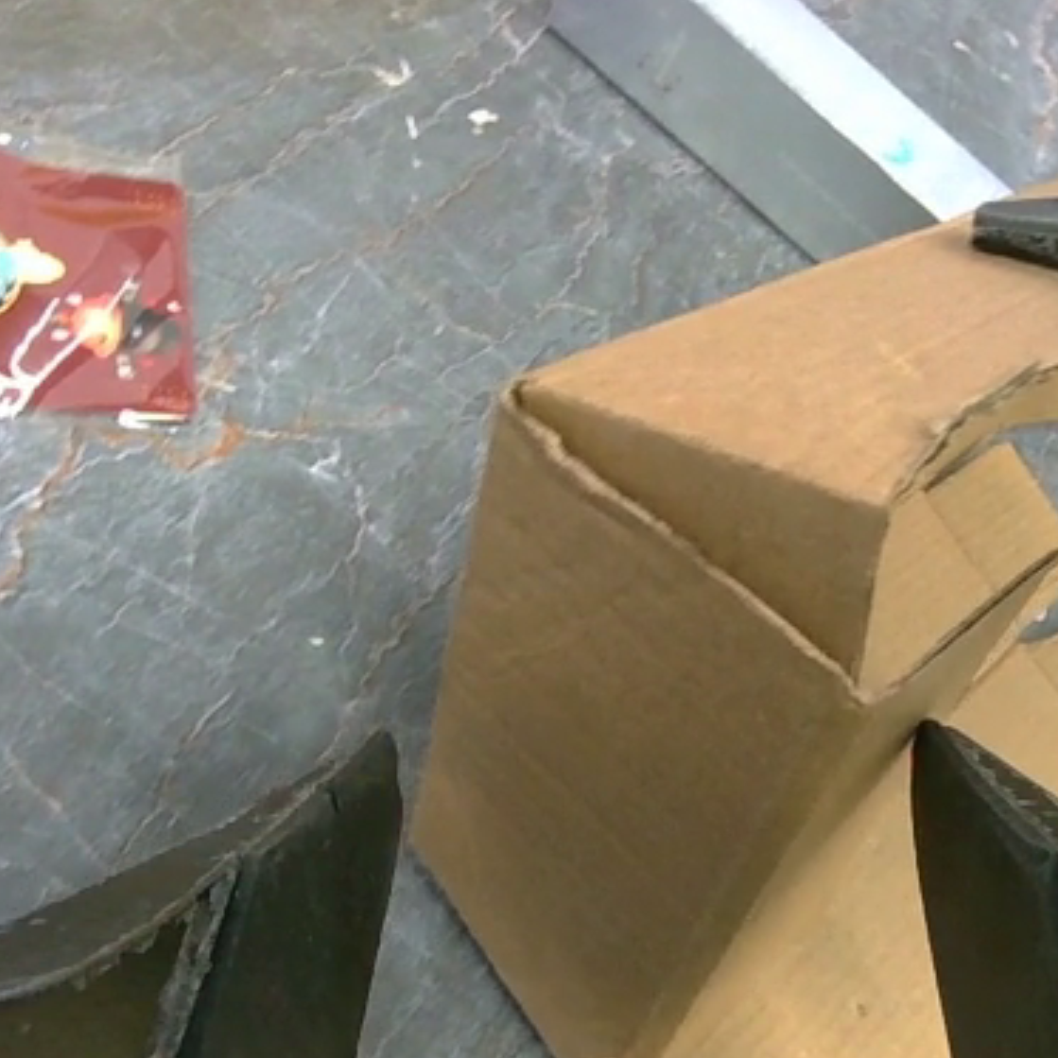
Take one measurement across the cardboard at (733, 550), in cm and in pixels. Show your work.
Real size ~ 13.3 cm
Edge pixels: (444, 886), (985, 259)
Size in pixels = sqrt((985 - 444)**2 + (886 - 259)**2) = 828 px
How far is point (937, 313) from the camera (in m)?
0.15
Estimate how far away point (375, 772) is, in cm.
13.5
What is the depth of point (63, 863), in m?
0.17
